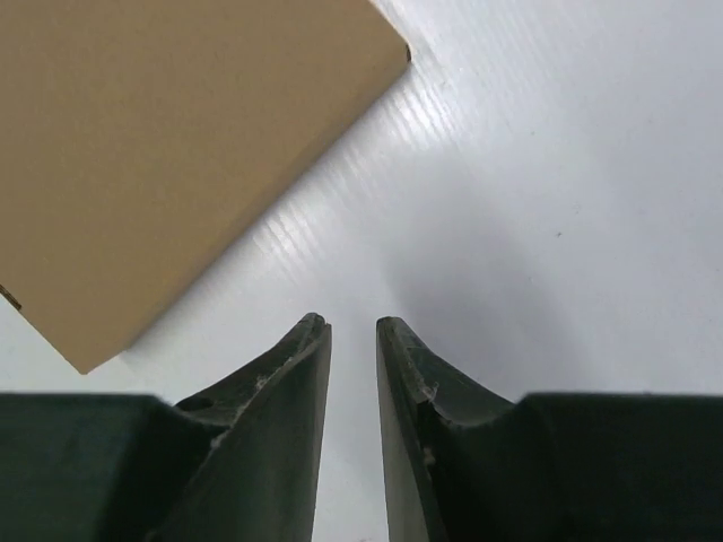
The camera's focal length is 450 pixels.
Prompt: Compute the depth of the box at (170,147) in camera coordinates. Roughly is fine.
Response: Around 18 cm.

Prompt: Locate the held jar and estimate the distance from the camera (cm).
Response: The camera can't see the held jar from here.

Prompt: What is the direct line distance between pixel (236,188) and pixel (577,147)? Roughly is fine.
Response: Looks like 14 cm.

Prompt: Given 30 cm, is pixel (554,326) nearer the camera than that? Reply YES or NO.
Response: YES

